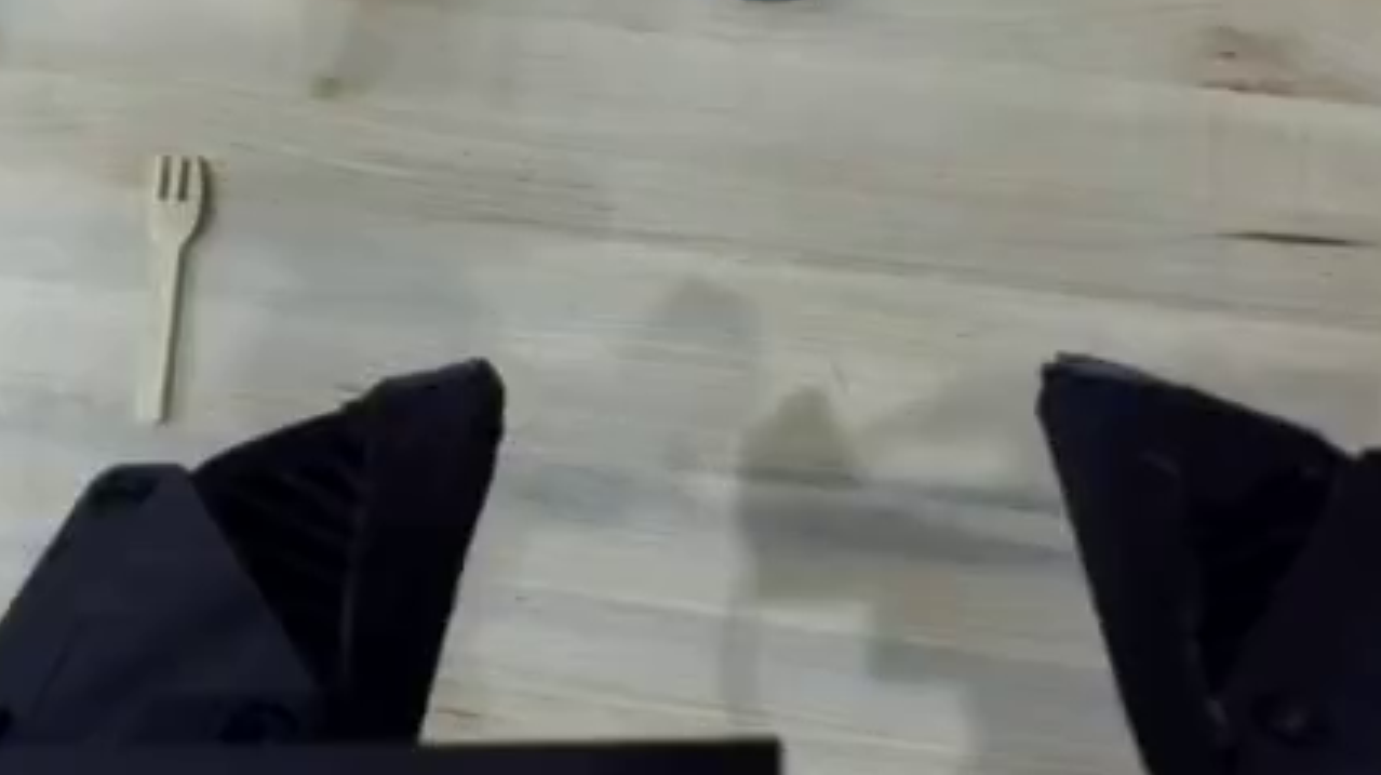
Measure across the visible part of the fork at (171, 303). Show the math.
True size ≈ 10.8 cm
Opposite edges: (166, 410), (178, 158)
Apparent size = sqrt((178 - 166)^2 + (410 - 158)^2) = 252 px
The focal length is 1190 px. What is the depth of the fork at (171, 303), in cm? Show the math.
Depth = focal length * true size / apparent size = 1190 * 10.8 / 252 = 51.0 cm
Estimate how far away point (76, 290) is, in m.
0.507
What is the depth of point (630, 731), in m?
0.477
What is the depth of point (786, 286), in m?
0.488
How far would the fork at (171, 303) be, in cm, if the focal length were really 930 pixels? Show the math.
Depth = focal length * true size / apparent size = 930 * 10.8 / 252 = 39.9 cm
